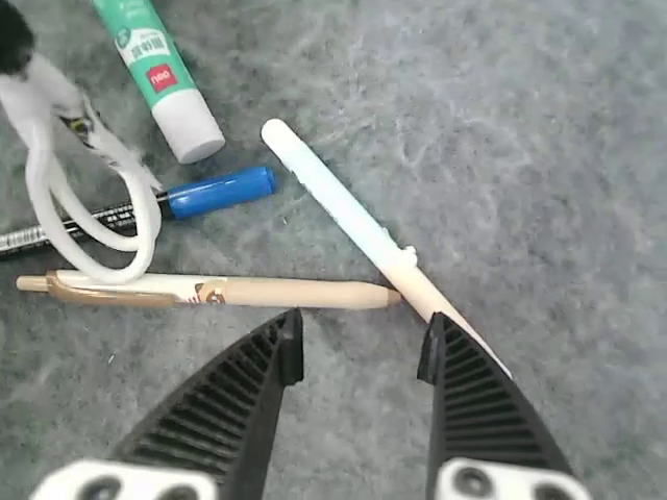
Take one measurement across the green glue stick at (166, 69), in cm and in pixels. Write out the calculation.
Real size ≈ 2.0 cm
Edge pixels: (138, 85), (183, 61)
Size in the image = √((183 - 138)² + (85 - 61)²) = 51 px
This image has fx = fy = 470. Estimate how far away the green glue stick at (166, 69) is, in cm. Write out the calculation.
Depth = focal length · real size / size in the image = 470 · 2.0 / 51 = 18.4 cm
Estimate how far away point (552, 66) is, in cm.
22.2
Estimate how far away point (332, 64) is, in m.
0.22
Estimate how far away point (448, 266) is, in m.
0.19
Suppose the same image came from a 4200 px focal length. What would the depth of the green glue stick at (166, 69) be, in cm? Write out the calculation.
Depth = focal length · real size / size in the image = 4200 · 2.0 / 51 = 164.7 cm
